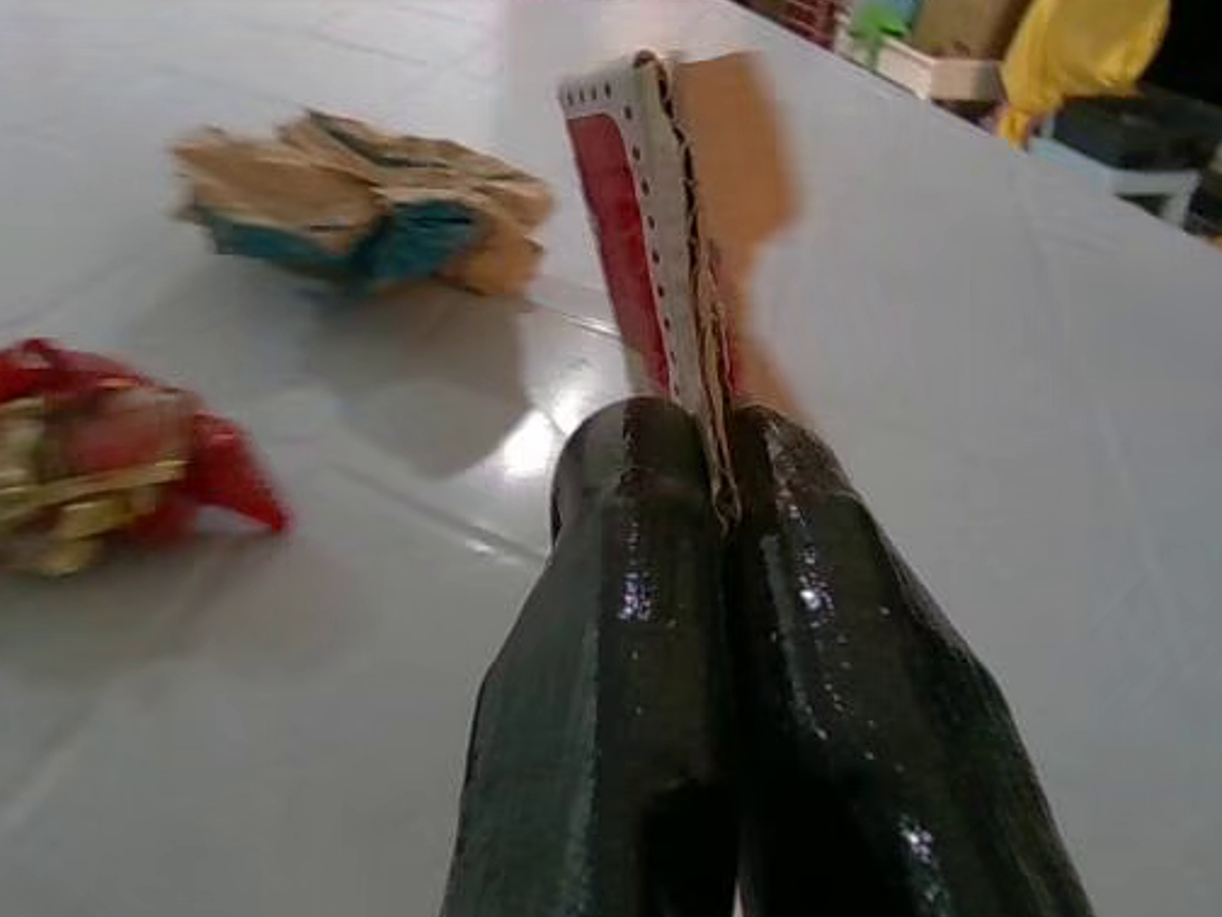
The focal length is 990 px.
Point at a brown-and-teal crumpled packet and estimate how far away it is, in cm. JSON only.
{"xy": [357, 202], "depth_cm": 31.2}
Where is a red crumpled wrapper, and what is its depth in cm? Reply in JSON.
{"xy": [35, 474], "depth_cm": 20.5}
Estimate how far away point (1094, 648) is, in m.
0.23
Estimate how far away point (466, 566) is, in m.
0.23
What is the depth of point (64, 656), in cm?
19.9
